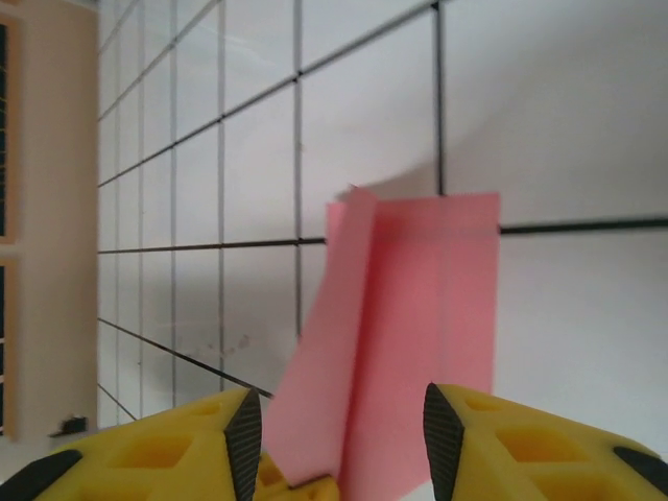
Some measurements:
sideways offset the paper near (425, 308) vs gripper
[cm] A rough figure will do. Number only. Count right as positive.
4
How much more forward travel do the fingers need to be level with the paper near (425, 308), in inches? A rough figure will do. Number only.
3
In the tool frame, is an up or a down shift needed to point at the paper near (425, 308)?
down
